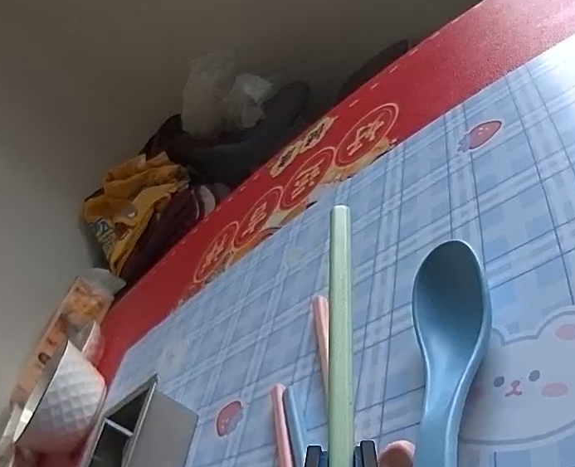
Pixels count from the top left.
Depth check: is point <371, 459> in front of point <289, 256> from the camera's point of view? (yes/no)

Yes.

What distance separates point <572, 334> from the camera (mm)? Reply in plain English.

Roughly 146 mm from the viewpoint.

What's the range from the camera to point <445, 119> (mm)? Reply in plain English.

It's 330 mm away.

quick check: point <475, 8> or point <508, 195> closer to cam? Reply in plain English.

Point <508, 195> is closer.

What depth does the camera see point <285, 241> at (mm)? Reply in plain English.

Estimated at 406 mm.

How much is the distance from point <572, 334> to point <445, 119> (mm)? Reply in plain English.

Approximately 214 mm.

